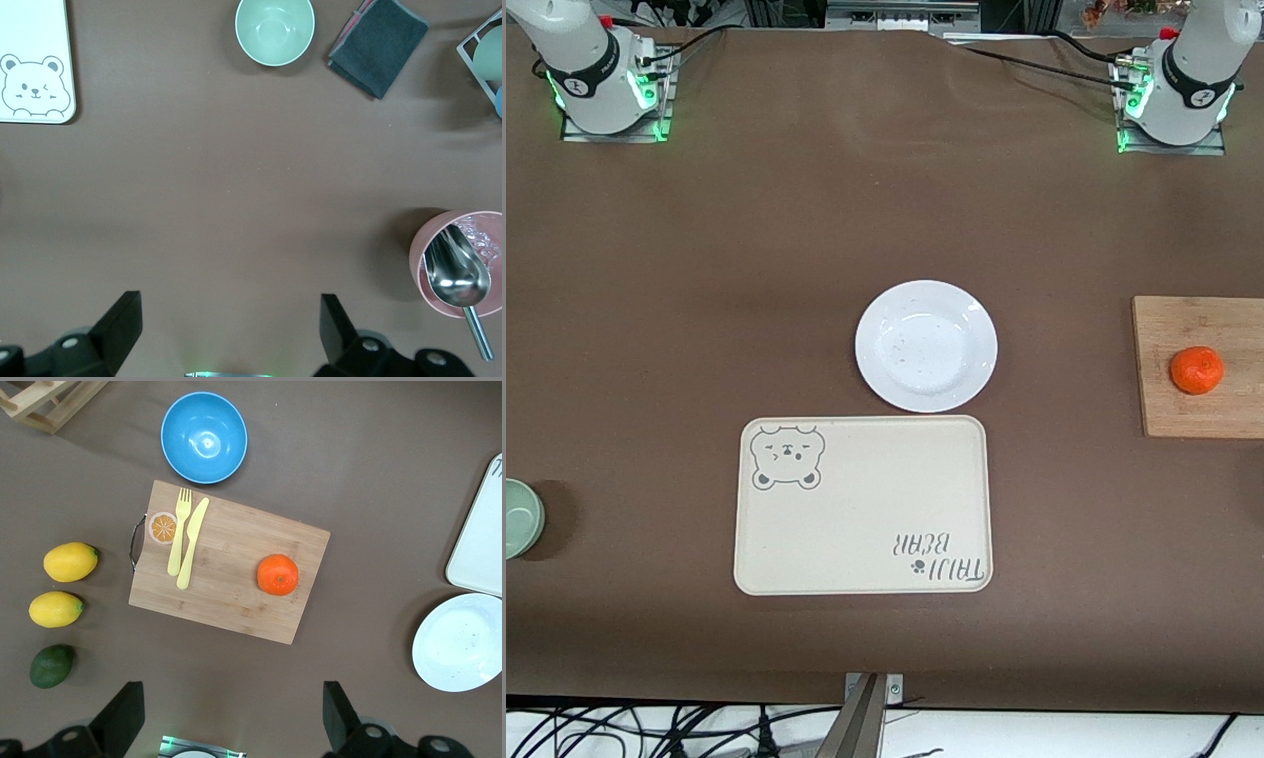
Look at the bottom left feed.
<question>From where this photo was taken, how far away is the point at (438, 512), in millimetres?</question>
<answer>roughly 582 millimetres</answer>
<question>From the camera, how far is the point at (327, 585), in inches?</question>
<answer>roughly 23.7 inches</answer>
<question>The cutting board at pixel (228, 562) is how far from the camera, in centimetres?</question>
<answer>roughly 56.5 centimetres</answer>
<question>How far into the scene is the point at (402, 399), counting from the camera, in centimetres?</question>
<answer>roughly 52.6 centimetres</answer>
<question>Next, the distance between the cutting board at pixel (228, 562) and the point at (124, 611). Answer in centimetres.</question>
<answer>roughly 22.4 centimetres</answer>
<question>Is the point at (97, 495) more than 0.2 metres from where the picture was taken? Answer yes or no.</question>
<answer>yes</answer>
